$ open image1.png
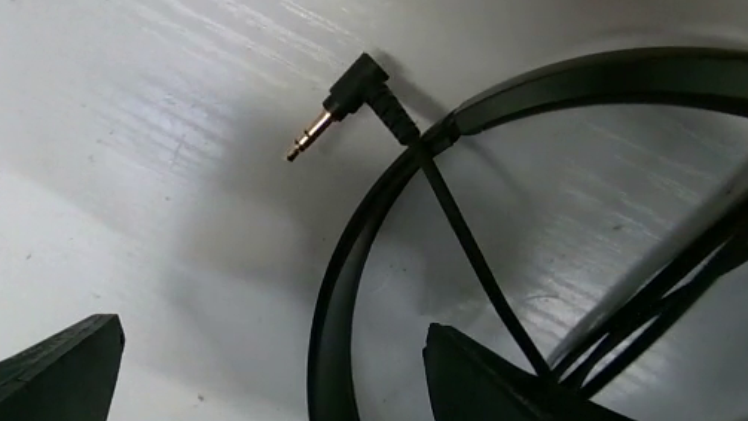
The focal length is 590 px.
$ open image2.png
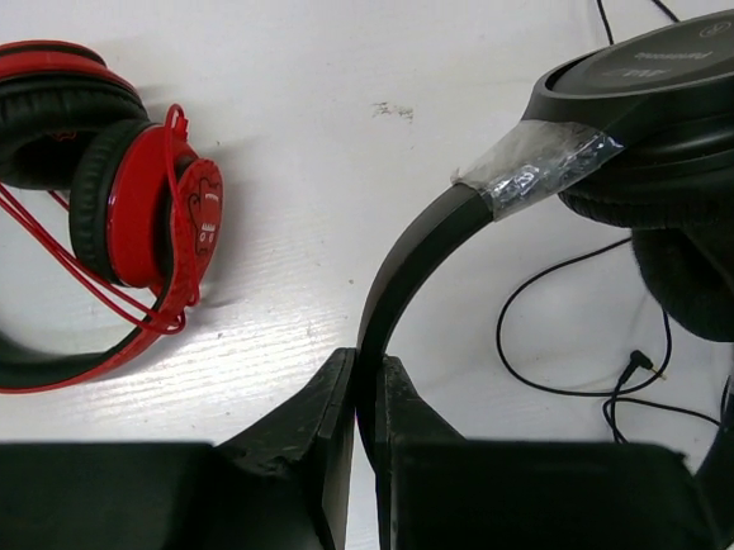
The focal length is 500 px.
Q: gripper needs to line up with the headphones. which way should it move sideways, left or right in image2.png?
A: left
